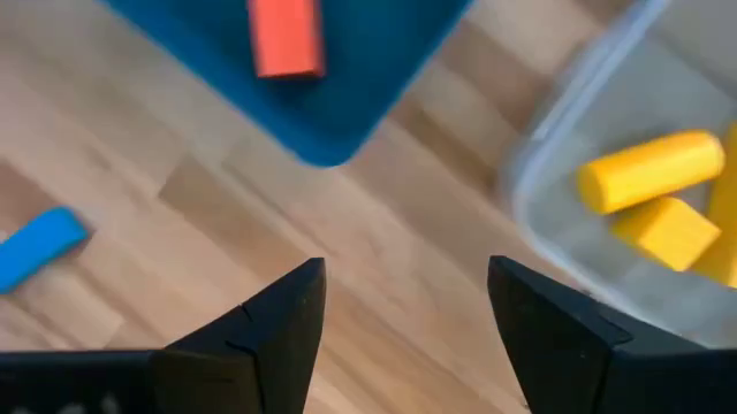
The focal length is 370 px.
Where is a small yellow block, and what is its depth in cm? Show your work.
Pixel: (663, 228)
Opposite edges: (648, 255), (683, 203)
Span in the image = sqrt((683 - 648)^2 + (255 - 203)^2) = 63 px
Actual span ≈ 3.3 cm
Depth = focal length * actual span / span in the image = 370 * 3.3 / 63 = 19.4 cm
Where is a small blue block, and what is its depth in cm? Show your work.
Pixel: (54, 231)
Opposite edges: (21, 229), (44, 263)
Span in the image = sqrt((44 - 21)^2 + (263 - 229)^2) = 41 px
Actual span ≈ 2.6 cm
Depth = focal length * actual span / span in the image = 370 * 2.6 / 41 = 23.5 cm
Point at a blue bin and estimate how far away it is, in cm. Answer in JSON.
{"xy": [320, 114], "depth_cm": 23.0}
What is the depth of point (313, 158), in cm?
17.3
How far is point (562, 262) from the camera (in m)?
0.24
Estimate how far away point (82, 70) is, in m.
0.23
